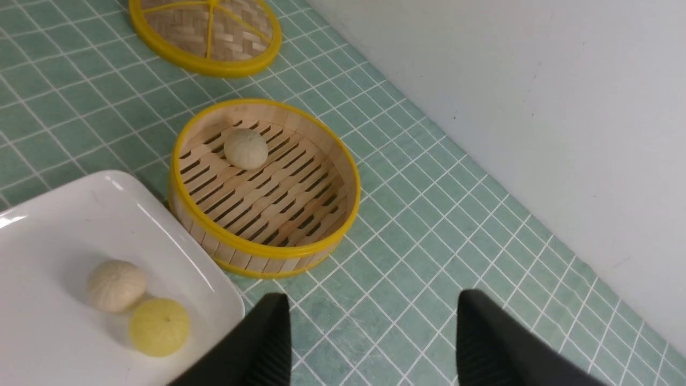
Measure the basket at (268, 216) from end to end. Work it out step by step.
True size ~ 22.6 cm
Edge pixels: (194, 117), (330, 252)
Size in the image = sqrt((330 - 194)**2 + (252 - 117)**2) = 192 px
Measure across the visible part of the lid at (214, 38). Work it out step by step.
True size ~ 21.1 cm
Edge pixels: (142, 38), (281, 38)
Size in the image = 281 - 142 = 139 px
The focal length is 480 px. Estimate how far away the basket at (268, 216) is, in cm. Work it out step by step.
Distance = focal length * true size / size in the image = 480 * 22.6 / 192 = 56.5 cm
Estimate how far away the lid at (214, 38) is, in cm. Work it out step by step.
Distance = focal length * true size / size in the image = 480 * 21.1 / 139 = 72.9 cm
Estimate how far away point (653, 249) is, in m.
0.714
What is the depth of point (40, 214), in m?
0.498
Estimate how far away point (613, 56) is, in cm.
61.2
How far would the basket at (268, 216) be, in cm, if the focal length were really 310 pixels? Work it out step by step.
Distance = focal length * true size / size in the image = 310 * 22.6 / 192 = 36.5 cm
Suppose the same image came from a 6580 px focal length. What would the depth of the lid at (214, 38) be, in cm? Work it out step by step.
Distance = focal length * true size / size in the image = 6580 * 21.1 / 139 = 998.8 cm
